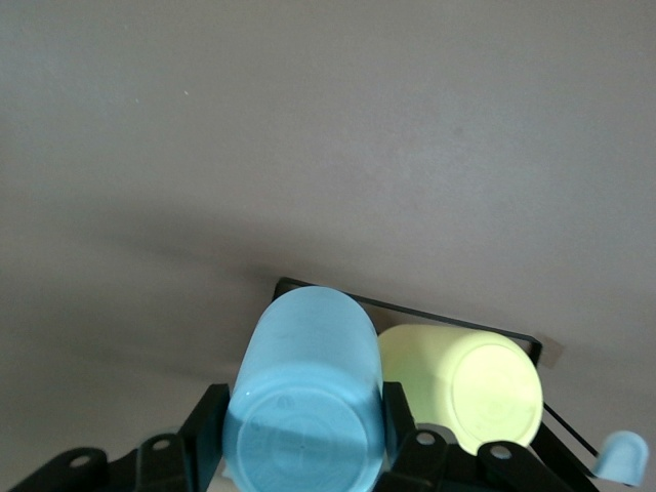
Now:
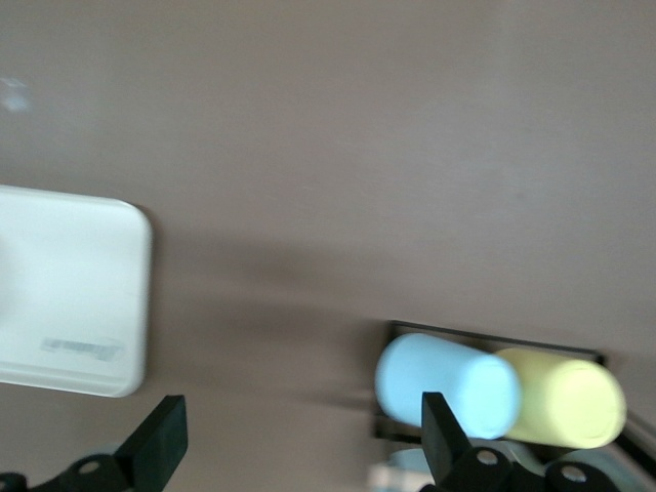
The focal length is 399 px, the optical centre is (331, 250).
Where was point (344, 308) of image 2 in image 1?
[221, 254]
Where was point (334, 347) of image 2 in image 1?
[205, 305]
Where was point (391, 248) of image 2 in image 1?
[286, 182]
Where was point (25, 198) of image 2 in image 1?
out of view
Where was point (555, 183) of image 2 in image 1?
[501, 119]
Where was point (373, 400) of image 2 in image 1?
hidden
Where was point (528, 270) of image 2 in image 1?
[458, 227]
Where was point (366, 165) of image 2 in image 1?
[263, 67]
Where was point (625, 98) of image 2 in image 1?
[600, 17]
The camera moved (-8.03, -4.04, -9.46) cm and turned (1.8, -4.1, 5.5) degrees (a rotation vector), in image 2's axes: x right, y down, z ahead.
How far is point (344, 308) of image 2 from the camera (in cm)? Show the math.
Match in image 1: (221, 254)
Lens distortion: small
Without the rotation = (221, 254) rotated by (-1.8, 4.1, -5.5) degrees = (252, 275)
Shift in x = 252 - 344 = -92 px
Pixels from centre = 252 - 331 = -79 px
Depth = (focal length * move right - pixels from centre * move ahead) / shift = (399 * (-8.03) - (-79) * (-9.46)) / (-92) = (-3203.97 - 747.34) / (-92) = -3951.31 / (-92) = 42.9 cm
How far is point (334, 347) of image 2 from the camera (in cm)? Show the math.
Match in image 1: (205, 305)
Lens distortion: small
Without the rotation = (205, 305) rotated by (-1.8, 4.1, -5.5) degrees = (241, 327)
Shift in x = 241 - 334 = -93 px
Pixels from centre = 241 - 331 = -90 px
Depth = (focal length * move right - pixels from centre * move ahead) / shift = (399 * (-8.03) - (-90) * (-9.46)) / (-93) = (-3203.97 - 851.4) / (-93) = -4055.37 / (-93) = 43.6 cm
